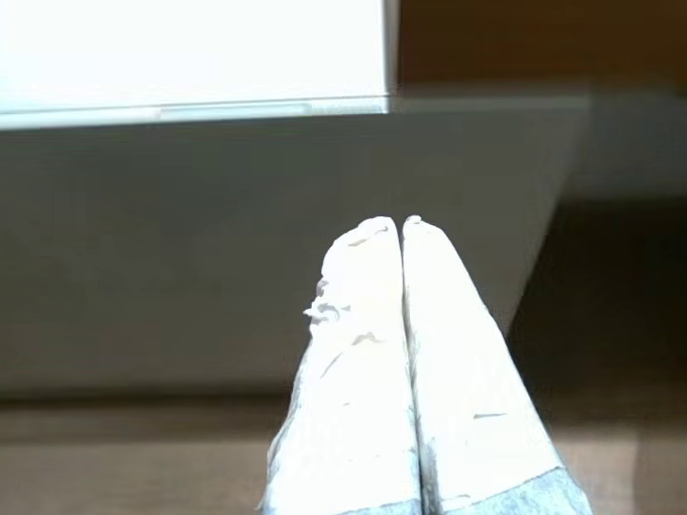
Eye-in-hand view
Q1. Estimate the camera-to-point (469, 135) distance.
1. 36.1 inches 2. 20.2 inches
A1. 2

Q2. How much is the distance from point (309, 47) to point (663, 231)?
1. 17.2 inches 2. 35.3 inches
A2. 2

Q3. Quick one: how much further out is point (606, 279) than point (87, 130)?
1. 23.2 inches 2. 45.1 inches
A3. 1

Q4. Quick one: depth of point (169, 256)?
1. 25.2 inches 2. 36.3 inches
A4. 1

